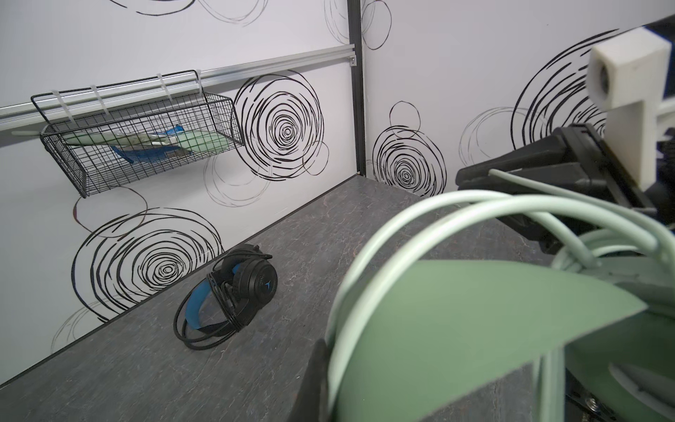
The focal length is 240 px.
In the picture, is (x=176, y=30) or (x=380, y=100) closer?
(x=176, y=30)

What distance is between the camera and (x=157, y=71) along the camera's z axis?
1.632 feet

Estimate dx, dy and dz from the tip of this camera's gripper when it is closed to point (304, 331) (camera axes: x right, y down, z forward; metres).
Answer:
(-0.061, 0.170, 0.382)

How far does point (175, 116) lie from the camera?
0.523 meters

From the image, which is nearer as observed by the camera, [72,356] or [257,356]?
[257,356]

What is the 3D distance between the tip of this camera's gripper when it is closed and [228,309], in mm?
436

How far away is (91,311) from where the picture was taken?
0.559m

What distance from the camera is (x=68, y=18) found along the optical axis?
1.315 ft

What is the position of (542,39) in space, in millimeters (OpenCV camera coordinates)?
(429, -339, 488)

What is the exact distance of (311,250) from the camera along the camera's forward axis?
662mm

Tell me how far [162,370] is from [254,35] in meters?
0.728

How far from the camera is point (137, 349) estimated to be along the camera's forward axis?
0.491 metres

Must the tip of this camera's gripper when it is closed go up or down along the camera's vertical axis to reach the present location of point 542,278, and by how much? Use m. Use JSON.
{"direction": "up", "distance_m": 0.034}

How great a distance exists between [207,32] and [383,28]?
0.498m

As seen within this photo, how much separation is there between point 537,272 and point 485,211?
0.85 inches

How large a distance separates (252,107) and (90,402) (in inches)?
26.46

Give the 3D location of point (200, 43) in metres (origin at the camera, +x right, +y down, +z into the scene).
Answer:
(-0.302, -0.360, 0.531)

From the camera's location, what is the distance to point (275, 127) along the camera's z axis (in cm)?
72.6

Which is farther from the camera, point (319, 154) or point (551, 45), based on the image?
point (319, 154)

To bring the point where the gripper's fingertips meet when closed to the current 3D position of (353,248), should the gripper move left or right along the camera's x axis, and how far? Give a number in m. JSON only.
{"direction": "right", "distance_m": 0.050}

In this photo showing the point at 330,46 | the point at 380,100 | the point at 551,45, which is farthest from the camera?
the point at 380,100

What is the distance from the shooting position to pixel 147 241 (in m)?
0.598

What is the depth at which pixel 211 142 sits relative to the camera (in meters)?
0.448

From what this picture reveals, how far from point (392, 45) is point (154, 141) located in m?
0.690

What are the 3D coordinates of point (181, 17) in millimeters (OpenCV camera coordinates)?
(-322, -388, 496)

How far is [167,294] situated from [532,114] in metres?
0.978

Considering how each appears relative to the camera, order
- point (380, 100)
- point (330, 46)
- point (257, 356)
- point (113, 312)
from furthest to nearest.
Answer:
point (380, 100)
point (330, 46)
point (113, 312)
point (257, 356)
